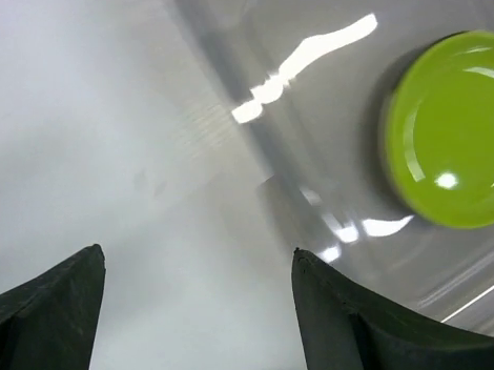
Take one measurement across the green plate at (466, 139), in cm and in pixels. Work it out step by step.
True size ≈ 15.3 cm
Edge pixels: (467, 33), (467, 227)
Size in the image = 227 - 33 = 194 px
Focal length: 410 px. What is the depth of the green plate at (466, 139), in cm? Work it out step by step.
Depth = focal length · true size / size in the image = 410 · 15.3 / 194 = 32.3 cm
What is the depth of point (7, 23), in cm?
27.4
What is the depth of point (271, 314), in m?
0.34
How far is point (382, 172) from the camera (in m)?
0.34
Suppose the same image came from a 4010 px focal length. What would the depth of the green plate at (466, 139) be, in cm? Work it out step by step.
Depth = focal length · true size / size in the image = 4010 · 15.3 / 194 = 316.3 cm
